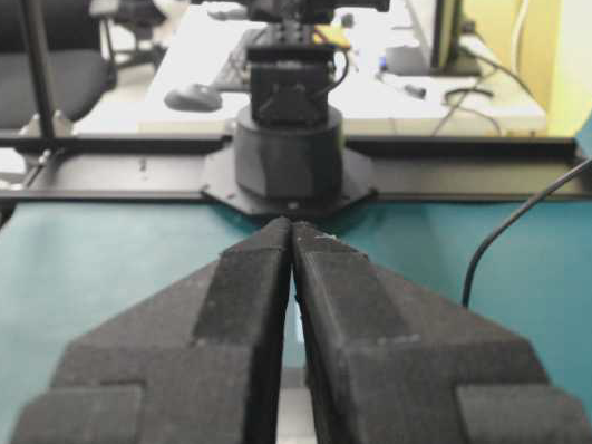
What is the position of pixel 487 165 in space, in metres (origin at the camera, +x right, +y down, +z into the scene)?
(0.221, -0.065, 0.838)

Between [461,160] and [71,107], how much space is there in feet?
4.171

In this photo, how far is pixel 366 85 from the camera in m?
1.195

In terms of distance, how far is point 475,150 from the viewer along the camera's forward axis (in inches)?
33.76

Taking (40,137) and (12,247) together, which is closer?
(12,247)

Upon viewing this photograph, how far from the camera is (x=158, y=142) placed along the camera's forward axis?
2.842ft

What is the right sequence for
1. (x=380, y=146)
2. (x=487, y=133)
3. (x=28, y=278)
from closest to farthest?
(x=28, y=278) < (x=380, y=146) < (x=487, y=133)

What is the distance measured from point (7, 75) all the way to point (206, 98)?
3.840ft

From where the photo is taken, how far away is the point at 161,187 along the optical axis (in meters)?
0.786

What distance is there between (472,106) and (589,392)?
2.218 feet

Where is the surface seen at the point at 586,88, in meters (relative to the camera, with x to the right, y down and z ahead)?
(0.712, -0.326, 1.781)

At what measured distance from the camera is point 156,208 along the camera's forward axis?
73.7 centimetres

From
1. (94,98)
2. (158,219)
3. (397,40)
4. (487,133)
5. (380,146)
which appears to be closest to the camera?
(158,219)

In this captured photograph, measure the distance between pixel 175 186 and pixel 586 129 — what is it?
458mm

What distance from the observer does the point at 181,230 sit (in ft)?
2.288

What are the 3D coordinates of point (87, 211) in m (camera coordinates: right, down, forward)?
(-0.209, -0.011, 0.726)

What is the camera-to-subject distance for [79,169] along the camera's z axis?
82.5cm

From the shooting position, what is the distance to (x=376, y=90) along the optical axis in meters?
1.173

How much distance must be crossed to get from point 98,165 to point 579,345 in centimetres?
54.8

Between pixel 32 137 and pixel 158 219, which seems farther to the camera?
pixel 32 137

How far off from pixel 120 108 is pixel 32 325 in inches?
88.80

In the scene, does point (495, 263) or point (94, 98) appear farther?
point (94, 98)

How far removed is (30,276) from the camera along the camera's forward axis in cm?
62.2
